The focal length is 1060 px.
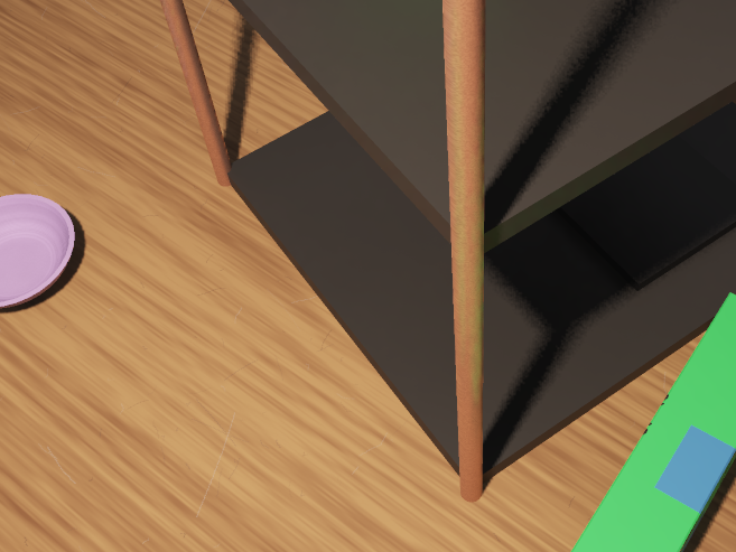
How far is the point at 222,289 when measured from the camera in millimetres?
593

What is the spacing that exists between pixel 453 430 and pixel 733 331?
0.142m

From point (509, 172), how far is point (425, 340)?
0.204 m

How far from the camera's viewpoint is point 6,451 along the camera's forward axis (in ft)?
1.797

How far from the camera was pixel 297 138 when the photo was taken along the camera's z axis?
0.637 m

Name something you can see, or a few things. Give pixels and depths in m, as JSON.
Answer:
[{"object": "tile", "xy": [658, 212], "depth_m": 0.575}, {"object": "bowl", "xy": [7, 251], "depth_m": 0.616}]

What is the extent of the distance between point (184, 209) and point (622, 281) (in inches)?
10.11

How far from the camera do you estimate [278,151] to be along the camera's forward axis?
24.90 inches

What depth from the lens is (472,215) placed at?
32.3cm

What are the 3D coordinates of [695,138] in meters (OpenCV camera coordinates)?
(0.190, -0.080, 0.611)

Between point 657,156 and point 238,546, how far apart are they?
314mm

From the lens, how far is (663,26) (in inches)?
15.45

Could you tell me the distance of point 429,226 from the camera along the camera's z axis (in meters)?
0.591

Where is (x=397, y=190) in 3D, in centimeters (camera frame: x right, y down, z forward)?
(1.7, -4.9, 60.8)

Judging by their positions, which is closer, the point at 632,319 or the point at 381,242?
the point at 632,319

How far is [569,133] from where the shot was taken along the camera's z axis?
1.204ft
